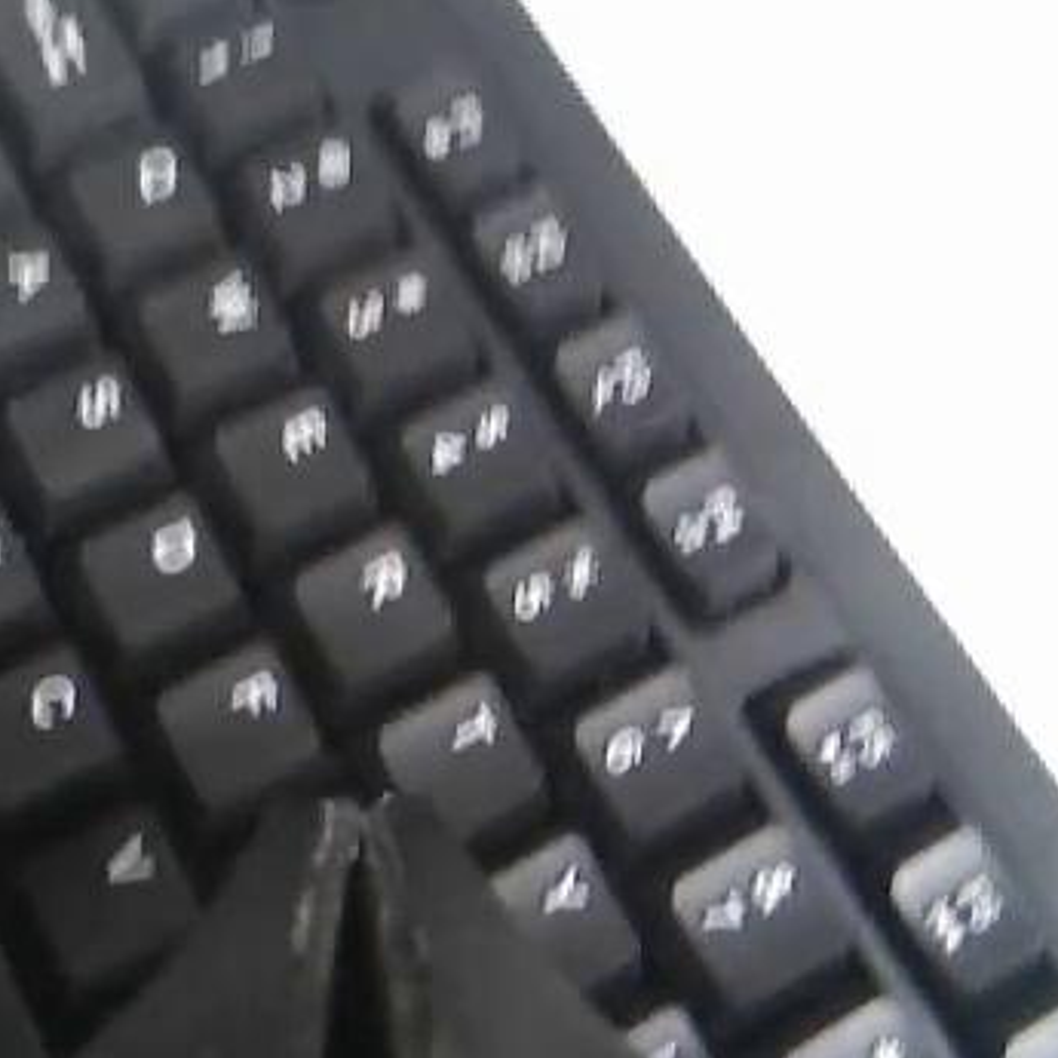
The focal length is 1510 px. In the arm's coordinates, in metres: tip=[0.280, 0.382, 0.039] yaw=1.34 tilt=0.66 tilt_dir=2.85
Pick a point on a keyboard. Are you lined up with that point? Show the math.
Keyboard: at (127, 394)
Going straight down, the gripper lands at: (326, 1001)
Error right in the picture ≈ -0.024 m
Error up in the picture ≈ 0.066 m
Picture right, in the arm's axes = (cos(yaw), sin(yaw)) = (cos(1.34), sin(1.34)) = (0.229, 0.973)
Picture up, in the arm's axes = (-sin(yaw), cos(yaw)) = (-0.973, 0.229)
Move = error right · picture right + error up · picture up = -0.024 · (0.229, 0.973) + 0.066 · (-0.973, 0.229) = (-0.070, -0.008) m
Goal = tip + move = (0.280, 0.382) + (-0.070, -0.008) = (0.210, 0.374) m
Distance to move = √((-0.070)² + (-0.008)²) = 0.070 m
Lined up (within 0.02 m)? 0.070 ≥ 0.02, so no
